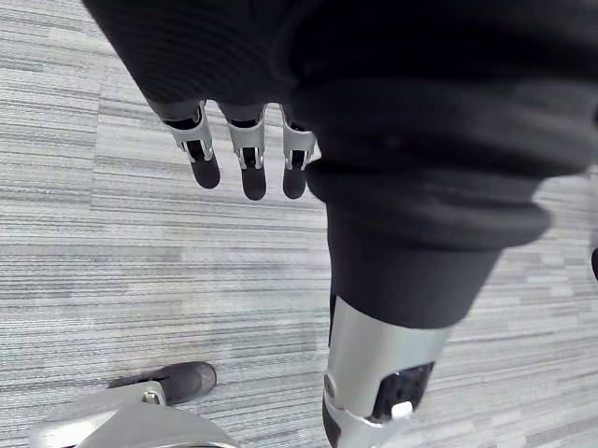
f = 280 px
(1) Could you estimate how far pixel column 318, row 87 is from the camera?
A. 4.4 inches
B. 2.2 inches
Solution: B. 2.2 inches
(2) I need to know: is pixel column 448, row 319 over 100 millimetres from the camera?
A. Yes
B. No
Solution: B. No
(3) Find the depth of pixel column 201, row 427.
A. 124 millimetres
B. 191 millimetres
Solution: B. 191 millimetres
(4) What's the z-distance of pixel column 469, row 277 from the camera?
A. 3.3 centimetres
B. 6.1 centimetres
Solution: B. 6.1 centimetres
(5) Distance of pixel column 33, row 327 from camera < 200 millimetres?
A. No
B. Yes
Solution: A. No
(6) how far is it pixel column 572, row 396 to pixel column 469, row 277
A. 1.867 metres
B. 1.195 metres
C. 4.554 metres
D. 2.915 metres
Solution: B. 1.195 metres
